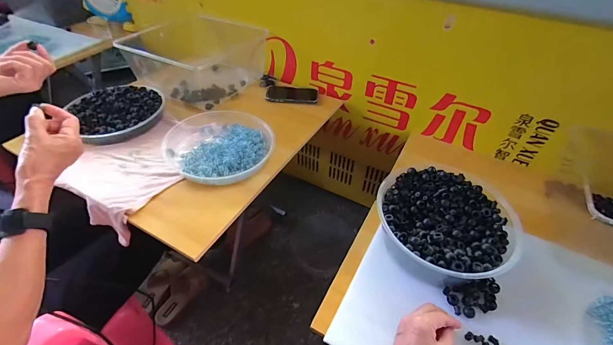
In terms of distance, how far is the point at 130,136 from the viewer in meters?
0.732

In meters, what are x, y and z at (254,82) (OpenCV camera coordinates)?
(-0.164, -0.286, 0.940)

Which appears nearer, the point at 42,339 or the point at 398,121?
the point at 42,339

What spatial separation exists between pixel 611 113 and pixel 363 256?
0.812 m

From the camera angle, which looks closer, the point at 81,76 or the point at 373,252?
the point at 373,252

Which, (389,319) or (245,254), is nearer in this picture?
(389,319)

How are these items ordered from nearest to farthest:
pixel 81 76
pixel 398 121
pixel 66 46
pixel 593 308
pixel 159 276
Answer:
pixel 593 308, pixel 398 121, pixel 159 276, pixel 66 46, pixel 81 76

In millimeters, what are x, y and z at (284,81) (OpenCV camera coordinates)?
(-70, -301, 971)

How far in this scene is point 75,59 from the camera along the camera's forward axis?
123.7cm

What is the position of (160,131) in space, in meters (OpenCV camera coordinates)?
(-0.370, -0.104, 0.751)

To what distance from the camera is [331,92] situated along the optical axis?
35.57 inches

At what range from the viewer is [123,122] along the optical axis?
29.24 inches

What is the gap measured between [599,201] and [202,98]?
0.994 m

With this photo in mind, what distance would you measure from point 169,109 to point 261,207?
1.781 ft

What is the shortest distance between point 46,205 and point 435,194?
649 millimetres

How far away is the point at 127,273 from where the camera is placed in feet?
2.291

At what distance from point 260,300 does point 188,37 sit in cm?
94.3

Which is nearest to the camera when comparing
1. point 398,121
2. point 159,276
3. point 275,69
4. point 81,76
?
point 398,121

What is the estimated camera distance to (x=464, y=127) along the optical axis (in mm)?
744

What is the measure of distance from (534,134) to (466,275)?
16.98 inches

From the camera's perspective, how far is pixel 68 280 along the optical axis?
0.636m

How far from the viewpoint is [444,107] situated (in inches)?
29.59

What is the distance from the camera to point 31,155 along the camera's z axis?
0.454 meters
